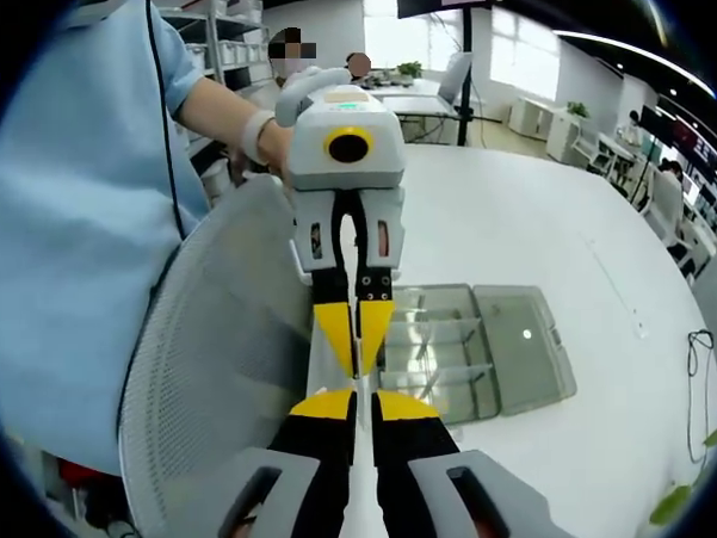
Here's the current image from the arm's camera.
Which is the more distant of the point at x=239, y=248 and the point at x=348, y=136?
A: the point at x=239, y=248 B: the point at x=348, y=136
A: the point at x=239, y=248
In this image, is the point at x=159, y=280 over 350 mm away from the camera?
A: No B: Yes
A: No
What's the camera depth reading for the point at x=500, y=426?
A: 376 mm B: 207 mm C: 114 mm D: 63 mm
B: 207 mm
From the camera, how far is the point at x=240, y=331?
A: 697 mm B: 257 mm C: 423 mm
B: 257 mm
depth of the point at x=395, y=242
A: 167 mm B: 251 mm
A: 167 mm
Measure the straight-line distance from the point at x=159, y=280 to the point at x=239, y=248.
A: 177 mm B: 72 mm C: 278 mm D: 113 mm
D: 113 mm
